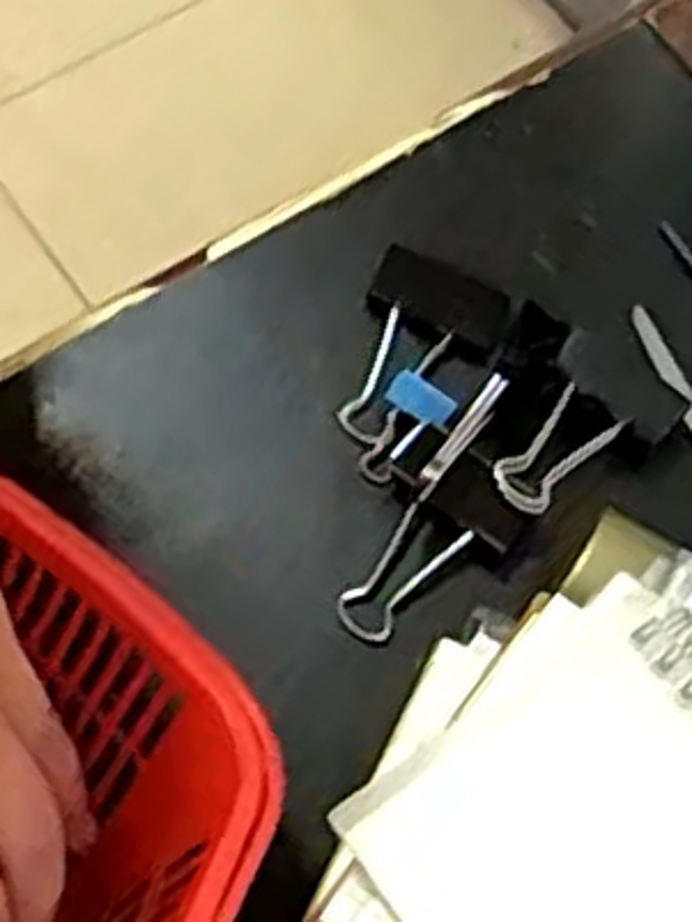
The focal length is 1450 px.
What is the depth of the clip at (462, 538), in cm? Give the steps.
Edges: (350, 636), (498, 491)
True size ≈ 5.9 cm
Size in the image = √((498 − 350)² + (636 − 491)²) = 207 px
Distance = focal length × true size / size in the image = 1450 × 5.9 / 207 = 41.3 cm
